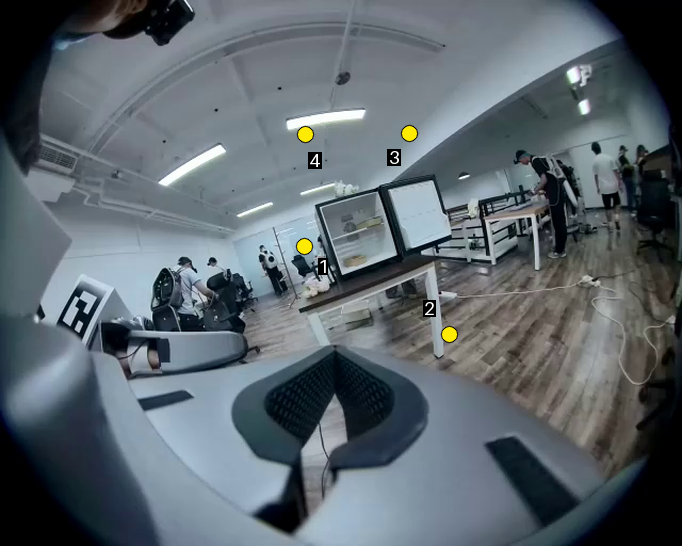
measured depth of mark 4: 9.7 ft.
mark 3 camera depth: 8.3 ft.
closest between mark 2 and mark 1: Mark 2.
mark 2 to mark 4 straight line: 14.3 ft.
